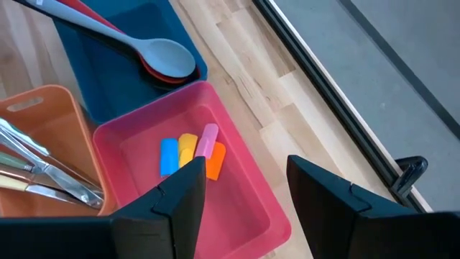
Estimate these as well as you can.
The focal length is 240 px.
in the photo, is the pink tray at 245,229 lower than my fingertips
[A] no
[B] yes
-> B
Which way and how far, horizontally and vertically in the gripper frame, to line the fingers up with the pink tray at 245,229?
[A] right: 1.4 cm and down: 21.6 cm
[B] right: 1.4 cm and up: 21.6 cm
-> A
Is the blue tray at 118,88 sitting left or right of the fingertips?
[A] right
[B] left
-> B
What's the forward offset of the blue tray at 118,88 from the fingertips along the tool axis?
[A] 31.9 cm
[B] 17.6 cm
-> A
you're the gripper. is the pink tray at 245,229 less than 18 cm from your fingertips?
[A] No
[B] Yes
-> A
